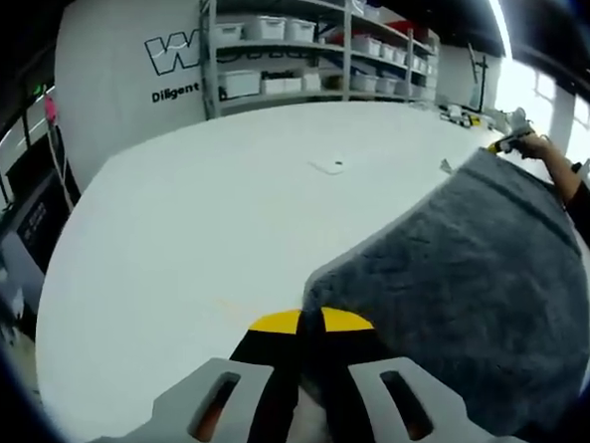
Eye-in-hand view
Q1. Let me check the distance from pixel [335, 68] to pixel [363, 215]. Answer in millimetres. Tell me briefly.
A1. Approximately 3220 millimeters.

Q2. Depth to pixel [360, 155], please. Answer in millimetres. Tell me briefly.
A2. Looks like 325 millimeters.

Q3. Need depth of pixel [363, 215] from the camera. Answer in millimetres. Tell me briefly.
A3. I'd estimate 202 millimeters.

